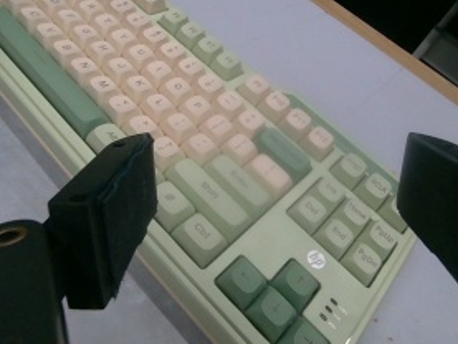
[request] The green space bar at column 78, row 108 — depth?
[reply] 19.6 centimeters, roughly.
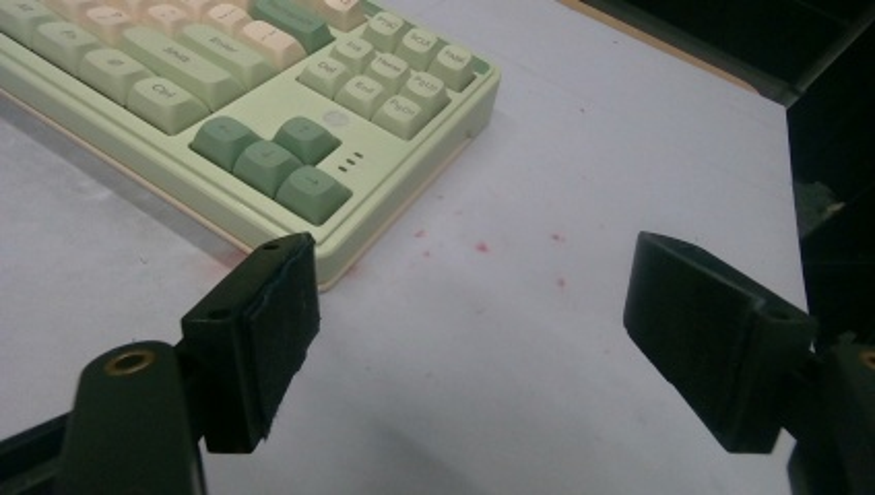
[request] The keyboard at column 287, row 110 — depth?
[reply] 18.0 centimeters, roughly.
